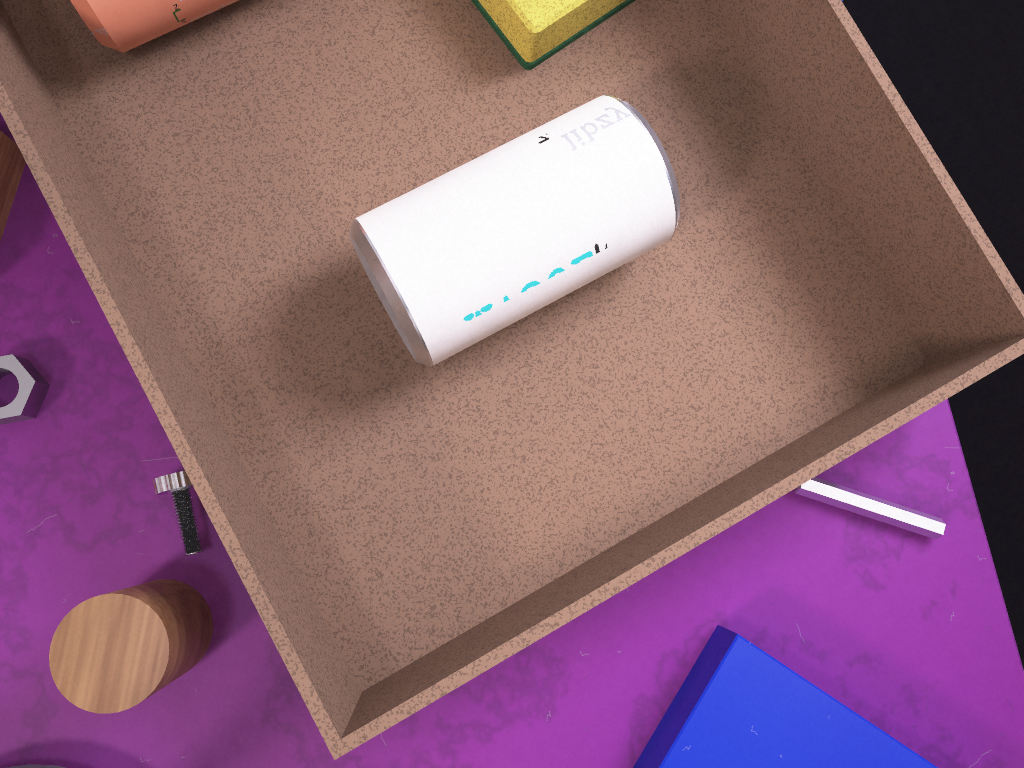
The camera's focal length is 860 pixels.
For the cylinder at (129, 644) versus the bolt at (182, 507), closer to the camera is the cylinder.
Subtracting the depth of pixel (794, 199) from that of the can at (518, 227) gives -8.0 centimetres.
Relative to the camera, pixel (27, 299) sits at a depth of 37.0 centimetres.
